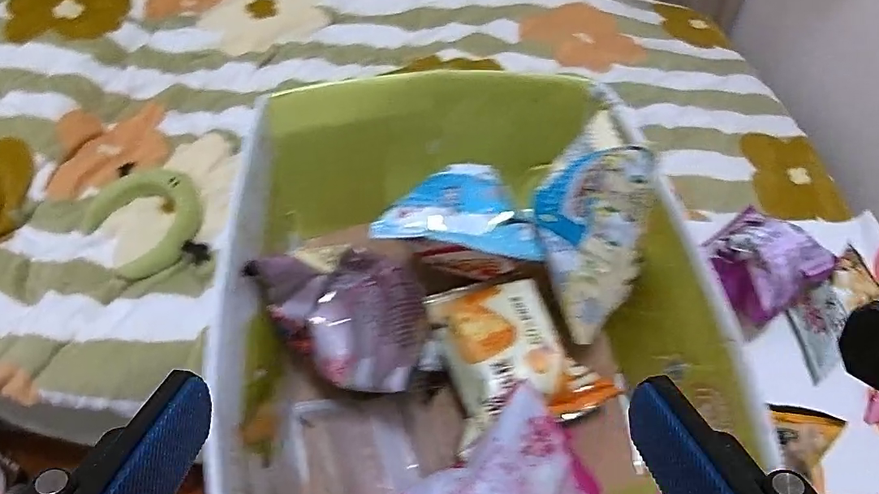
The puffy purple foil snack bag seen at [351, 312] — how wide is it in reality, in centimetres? 8.5 cm.
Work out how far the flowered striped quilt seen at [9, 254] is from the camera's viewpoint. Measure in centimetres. 56.2 cm.
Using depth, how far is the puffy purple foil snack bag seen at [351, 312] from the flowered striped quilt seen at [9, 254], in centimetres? 65.6 cm.
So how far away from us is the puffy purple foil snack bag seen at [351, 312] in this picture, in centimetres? 26.2 cm.
